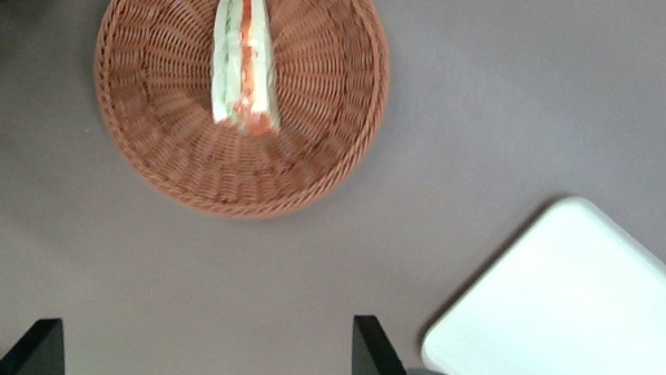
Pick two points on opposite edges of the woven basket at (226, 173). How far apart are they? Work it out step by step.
Actual size ≈ 29.2 cm
Opposite edges: (96, 71), (388, 71)
Size in pixels = 388 − 96 = 292 px
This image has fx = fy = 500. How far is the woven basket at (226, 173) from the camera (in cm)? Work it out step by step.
Depth = focal length × actual size / size in pixels = 500 × 29.2 / 292 = 50.0 cm
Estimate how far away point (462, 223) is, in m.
0.579
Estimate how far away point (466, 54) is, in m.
0.544
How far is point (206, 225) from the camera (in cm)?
58.7
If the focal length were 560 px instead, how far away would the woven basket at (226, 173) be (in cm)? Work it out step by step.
Depth = focal length × actual size / size in pixels = 560 × 29.2 / 292 = 56.0 cm
